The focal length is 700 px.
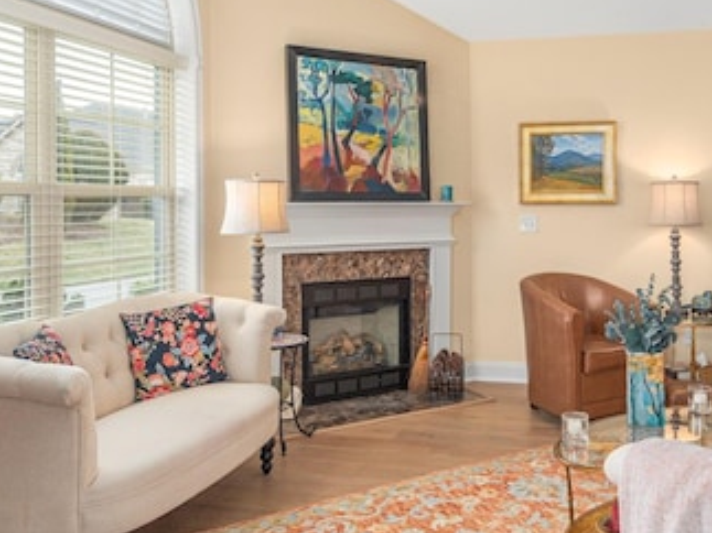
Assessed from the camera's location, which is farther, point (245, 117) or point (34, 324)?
point (245, 117)

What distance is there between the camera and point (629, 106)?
4.66m

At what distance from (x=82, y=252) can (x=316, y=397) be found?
176cm

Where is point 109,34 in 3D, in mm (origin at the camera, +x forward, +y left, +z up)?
(3748, 1235, 1197)

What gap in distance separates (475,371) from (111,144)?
2.92 metres

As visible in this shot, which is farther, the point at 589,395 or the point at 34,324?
the point at 589,395

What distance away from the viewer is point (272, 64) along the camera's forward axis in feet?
14.8

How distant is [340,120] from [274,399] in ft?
6.46

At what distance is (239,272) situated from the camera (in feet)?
15.0

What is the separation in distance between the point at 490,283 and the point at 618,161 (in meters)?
1.29

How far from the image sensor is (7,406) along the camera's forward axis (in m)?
2.61

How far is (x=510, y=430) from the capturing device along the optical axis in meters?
4.07

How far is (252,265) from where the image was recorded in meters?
4.52

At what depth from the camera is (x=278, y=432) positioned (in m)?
3.96

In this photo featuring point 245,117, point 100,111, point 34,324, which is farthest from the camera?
point 245,117

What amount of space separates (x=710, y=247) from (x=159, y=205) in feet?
11.6

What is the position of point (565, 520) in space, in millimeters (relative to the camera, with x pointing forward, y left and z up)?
(2875, -858, -1029)

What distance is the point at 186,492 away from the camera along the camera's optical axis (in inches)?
113

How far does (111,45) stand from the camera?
3774mm

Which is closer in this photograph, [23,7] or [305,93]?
[23,7]

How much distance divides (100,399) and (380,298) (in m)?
2.14

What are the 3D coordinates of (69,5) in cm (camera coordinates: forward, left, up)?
(354, 135, 126)

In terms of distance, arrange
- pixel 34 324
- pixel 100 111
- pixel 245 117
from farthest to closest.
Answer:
1. pixel 245 117
2. pixel 100 111
3. pixel 34 324
